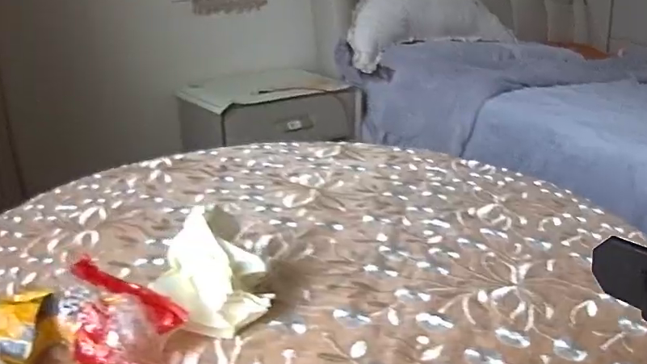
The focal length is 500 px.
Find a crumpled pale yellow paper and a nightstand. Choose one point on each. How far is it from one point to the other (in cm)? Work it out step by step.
Crumpled pale yellow paper: pixel (216, 274), depth ≈ 31.8 cm
Nightstand: pixel (268, 104), depth ≈ 135.9 cm
Difference in the image plane ≈ 42.6 cm
Depth difference = 135.9 - 31.8 = 104.1 cm
Straight-line distance = √(difference in the image plane² + depth difference²) = √(42.6² + 104.1²) = 112.5 cm
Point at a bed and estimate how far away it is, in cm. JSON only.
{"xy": [632, 136], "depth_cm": 93.6}
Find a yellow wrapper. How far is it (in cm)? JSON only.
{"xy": [18, 327], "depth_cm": 29.0}
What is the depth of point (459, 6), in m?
1.668
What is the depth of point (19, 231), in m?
0.457
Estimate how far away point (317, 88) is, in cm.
145.3
